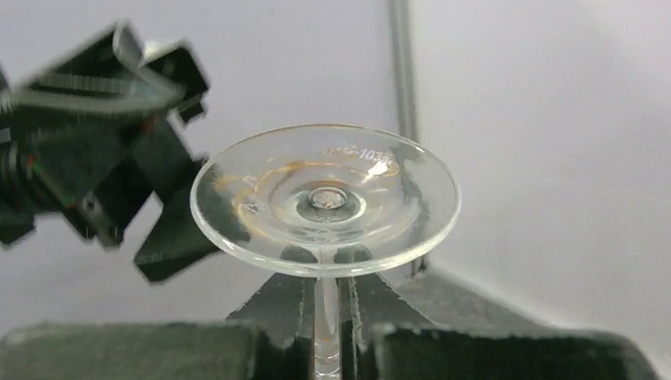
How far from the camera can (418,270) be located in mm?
966

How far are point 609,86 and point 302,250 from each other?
61.1 cm

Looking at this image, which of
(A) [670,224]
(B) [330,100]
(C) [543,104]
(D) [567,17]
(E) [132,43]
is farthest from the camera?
(B) [330,100]

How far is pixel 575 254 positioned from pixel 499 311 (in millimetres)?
181

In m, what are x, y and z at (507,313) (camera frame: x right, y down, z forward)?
(0.294, 0.210, 0.766)

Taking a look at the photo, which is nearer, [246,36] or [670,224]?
[670,224]

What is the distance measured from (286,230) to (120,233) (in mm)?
197

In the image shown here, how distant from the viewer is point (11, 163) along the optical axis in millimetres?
259

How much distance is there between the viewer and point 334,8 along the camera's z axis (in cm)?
77.0

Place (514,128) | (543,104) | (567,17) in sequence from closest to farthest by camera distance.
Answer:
1. (567,17)
2. (543,104)
3. (514,128)

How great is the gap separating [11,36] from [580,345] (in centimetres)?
68.5

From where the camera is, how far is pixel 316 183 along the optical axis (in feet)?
0.392

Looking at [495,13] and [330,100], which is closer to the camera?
[495,13]

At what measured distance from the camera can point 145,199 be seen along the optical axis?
28.6 cm

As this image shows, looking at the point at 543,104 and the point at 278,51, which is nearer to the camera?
the point at 543,104

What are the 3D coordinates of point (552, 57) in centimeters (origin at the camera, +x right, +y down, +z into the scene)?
(30.4, -18.4, 62.6)

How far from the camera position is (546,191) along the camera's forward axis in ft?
2.265

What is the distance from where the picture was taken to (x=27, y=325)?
61.1 cm

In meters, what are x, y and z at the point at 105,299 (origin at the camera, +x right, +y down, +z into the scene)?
(-0.338, 0.161, 0.660)

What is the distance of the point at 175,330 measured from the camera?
0.035 m

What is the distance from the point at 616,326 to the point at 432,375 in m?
0.759

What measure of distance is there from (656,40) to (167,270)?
57.9cm

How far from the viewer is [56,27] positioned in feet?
1.854
